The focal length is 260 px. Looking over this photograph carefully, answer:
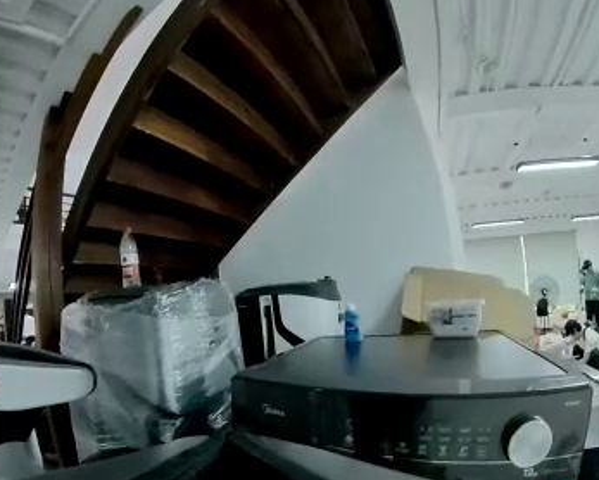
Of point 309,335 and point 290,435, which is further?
point 309,335

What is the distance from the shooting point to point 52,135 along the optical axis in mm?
1134

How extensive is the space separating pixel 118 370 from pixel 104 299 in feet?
0.765

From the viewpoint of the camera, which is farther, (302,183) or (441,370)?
(302,183)

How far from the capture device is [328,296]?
1.405 meters

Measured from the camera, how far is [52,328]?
2.862 ft

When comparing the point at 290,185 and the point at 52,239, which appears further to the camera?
the point at 290,185

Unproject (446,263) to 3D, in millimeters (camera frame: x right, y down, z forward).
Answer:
(924, 111, 1631)

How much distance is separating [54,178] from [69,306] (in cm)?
91.3

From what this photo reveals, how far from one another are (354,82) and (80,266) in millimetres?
2160

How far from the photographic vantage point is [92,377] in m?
0.125

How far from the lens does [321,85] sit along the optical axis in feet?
5.345

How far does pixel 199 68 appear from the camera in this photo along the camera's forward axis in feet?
3.580

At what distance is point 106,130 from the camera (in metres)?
0.967

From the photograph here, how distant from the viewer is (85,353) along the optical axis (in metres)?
0.612

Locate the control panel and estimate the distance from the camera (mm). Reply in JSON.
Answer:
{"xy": [430, 418], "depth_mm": 295}

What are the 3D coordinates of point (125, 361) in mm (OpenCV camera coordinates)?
(-507, 346, 592)

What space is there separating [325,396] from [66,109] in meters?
1.809
